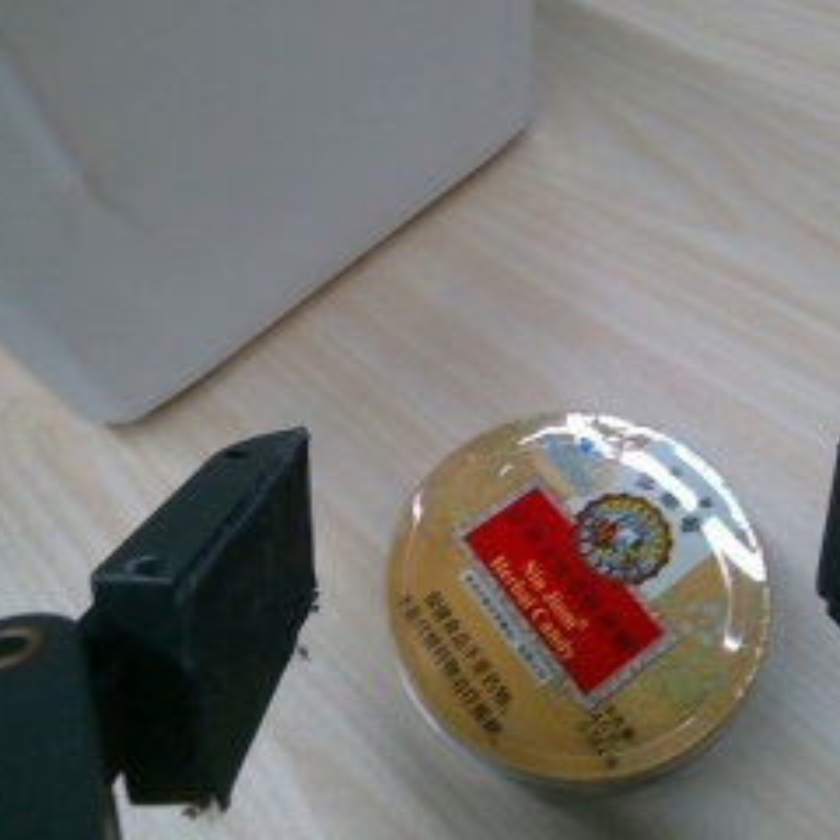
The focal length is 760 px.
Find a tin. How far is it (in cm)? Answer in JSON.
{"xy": [575, 582], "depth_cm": 13.6}
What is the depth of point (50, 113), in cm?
12.7
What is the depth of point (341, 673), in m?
0.156
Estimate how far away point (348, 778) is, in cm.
14.5
